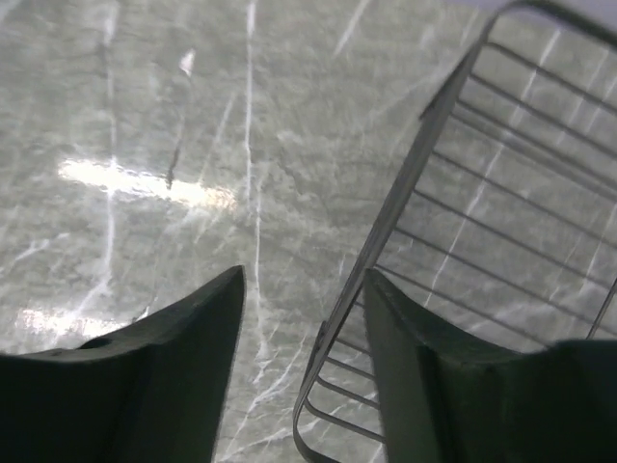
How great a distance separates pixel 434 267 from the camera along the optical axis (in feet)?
0.99

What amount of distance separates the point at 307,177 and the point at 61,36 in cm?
20.2

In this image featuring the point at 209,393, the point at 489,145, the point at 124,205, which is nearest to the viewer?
the point at 209,393

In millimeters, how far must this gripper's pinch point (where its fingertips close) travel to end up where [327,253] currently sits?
144

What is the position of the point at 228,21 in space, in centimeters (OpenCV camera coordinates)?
(-6.5, -15.3, 27.7)

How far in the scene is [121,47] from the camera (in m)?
0.27

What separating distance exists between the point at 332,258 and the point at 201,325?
8.00 inches

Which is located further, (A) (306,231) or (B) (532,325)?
(B) (532,325)

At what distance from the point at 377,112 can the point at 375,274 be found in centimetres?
19.1

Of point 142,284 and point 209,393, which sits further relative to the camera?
point 142,284

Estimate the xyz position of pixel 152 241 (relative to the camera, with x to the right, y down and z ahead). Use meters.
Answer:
(-0.121, 0.009, 0.281)

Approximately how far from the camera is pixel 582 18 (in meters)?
0.29

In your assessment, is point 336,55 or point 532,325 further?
point 532,325

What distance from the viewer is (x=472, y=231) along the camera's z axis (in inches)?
11.89

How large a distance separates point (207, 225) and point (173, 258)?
3.6cm

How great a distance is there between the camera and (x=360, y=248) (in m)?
0.29

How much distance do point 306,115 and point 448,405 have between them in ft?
0.85

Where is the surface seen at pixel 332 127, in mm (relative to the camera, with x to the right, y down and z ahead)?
(12, -77, 288)

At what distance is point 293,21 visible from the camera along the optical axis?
28.1cm

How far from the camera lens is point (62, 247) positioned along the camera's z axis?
0.28 m

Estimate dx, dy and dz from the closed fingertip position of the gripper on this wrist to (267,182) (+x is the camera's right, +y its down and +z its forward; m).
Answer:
(-0.031, -0.054, 0.137)

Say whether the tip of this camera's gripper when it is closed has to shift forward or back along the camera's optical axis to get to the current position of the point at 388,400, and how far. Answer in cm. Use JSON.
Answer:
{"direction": "back", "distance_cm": 5.8}

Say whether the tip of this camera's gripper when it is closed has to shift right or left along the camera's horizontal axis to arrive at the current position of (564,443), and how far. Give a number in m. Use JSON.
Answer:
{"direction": "right", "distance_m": 0.027}

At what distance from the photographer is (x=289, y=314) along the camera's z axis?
0.29 metres

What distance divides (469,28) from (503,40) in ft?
0.10

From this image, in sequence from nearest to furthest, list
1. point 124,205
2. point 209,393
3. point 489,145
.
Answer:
point 209,393
point 124,205
point 489,145

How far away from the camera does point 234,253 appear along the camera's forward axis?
287 millimetres
